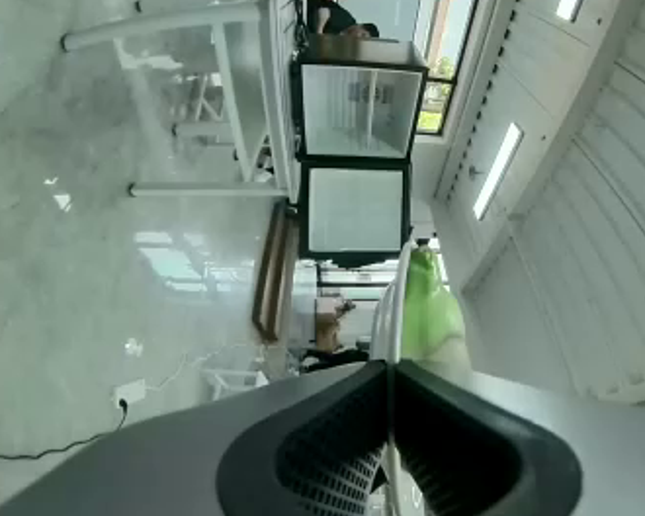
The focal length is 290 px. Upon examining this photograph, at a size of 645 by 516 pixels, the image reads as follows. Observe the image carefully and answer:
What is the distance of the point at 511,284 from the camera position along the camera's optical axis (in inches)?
116.37

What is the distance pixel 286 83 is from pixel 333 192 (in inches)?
18.24

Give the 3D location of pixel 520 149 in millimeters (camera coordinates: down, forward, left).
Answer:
(-1151, 2572, -2121)

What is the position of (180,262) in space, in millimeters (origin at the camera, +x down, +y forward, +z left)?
(43, 1798, 872)

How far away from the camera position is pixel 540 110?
2.150 metres

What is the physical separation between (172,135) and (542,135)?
307.3 cm

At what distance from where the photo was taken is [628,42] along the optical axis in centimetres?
99.2

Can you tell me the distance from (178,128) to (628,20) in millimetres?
3003

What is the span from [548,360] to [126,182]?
3.435 meters

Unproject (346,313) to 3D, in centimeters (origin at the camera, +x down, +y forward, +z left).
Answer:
(97.8, 515.5, -40.9)

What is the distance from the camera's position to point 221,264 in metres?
2.435

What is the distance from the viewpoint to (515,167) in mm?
2716

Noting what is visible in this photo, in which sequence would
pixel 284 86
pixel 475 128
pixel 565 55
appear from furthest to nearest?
pixel 475 128
pixel 565 55
pixel 284 86

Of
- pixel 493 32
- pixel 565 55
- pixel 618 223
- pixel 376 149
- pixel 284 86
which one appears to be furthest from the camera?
pixel 493 32

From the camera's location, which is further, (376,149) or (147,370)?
(147,370)

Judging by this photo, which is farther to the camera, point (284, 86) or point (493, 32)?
point (493, 32)

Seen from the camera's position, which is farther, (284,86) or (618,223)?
(618,223)

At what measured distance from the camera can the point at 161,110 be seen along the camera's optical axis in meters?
1.400

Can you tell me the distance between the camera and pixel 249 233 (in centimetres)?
310.1

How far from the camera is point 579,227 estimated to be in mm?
1839

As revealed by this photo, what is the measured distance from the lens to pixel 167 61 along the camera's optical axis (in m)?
1.335

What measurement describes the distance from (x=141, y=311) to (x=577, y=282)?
3011mm

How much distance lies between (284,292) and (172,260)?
2206 millimetres
